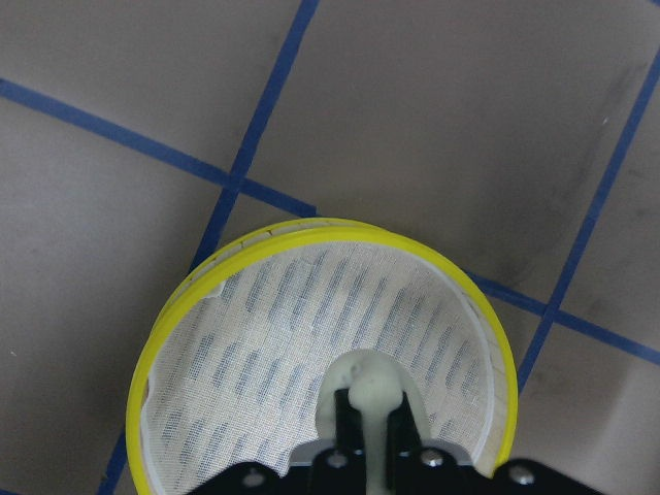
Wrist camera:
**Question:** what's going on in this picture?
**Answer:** a gripper is over a round, yellow-rimmed container with a white textured lining and a pale rounded object in it, on a grey surface crossed by blue lines.

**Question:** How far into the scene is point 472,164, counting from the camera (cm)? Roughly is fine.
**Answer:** 33

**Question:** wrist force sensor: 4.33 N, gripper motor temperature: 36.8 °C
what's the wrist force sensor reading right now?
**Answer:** the wrist force sensor reads 4.33 N.

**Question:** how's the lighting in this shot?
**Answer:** fairly dim, with darker corners

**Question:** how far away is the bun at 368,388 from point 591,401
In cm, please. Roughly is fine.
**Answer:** 30

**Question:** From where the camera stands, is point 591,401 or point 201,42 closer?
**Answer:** point 201,42

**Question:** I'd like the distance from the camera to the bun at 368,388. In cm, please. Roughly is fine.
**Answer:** 15

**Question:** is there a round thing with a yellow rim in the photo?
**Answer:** yes, there's a round container with a yellow rim.

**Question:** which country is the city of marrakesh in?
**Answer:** morocco

